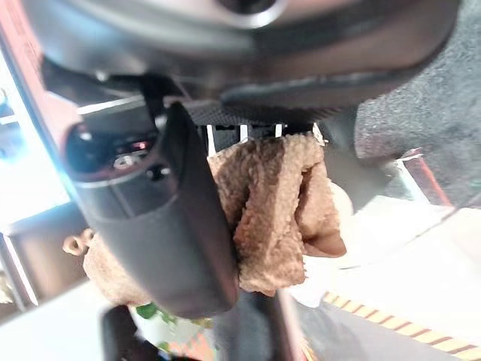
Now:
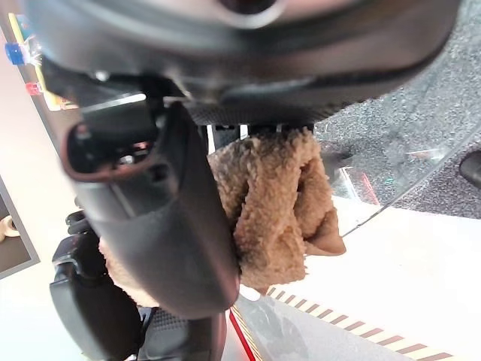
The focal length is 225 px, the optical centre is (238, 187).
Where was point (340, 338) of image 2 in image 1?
[404, 346]
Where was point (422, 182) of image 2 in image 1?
out of view
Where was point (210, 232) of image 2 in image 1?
on the gripper
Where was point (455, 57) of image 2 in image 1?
out of view
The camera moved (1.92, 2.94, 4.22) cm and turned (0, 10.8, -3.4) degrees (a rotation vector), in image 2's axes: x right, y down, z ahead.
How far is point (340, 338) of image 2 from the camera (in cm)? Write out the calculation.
In image 1: (404, 346)
Lens distortion: small
Corrected for the turn = (404, 346) rotated by (0, -10.8, 3.4) degrees = (338, 337)
Parallax in x = 338 - 340 = -2 px, too small to triangulate
Depth: about 104.5 cm
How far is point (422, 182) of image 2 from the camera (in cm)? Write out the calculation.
In image 1: out of view, so can't triangulate
Depth: about 57.7 cm
